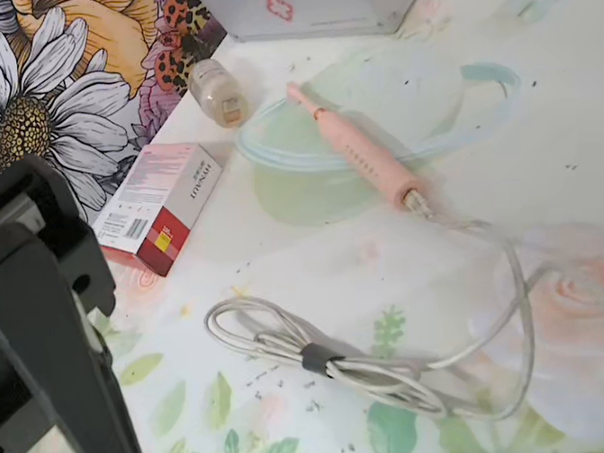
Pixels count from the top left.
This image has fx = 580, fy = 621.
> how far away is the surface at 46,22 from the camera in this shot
The camera is 0.693 metres from the surface at 46,22.
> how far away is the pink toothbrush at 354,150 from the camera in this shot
The camera is 0.510 metres from the pink toothbrush at 354,150.
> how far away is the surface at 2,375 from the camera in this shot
The camera is 0.141 metres from the surface at 2,375.
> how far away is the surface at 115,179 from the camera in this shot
The camera is 0.807 metres from the surface at 115,179.
